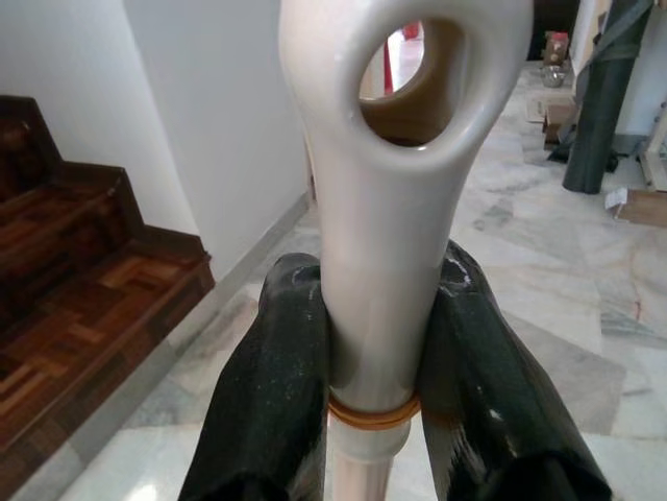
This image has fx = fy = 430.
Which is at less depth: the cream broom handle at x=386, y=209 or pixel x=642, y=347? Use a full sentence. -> The cream broom handle at x=386, y=209 and pixel x=642, y=347 differ in depth, and the closer of them is the cream broom handle at x=386, y=209.
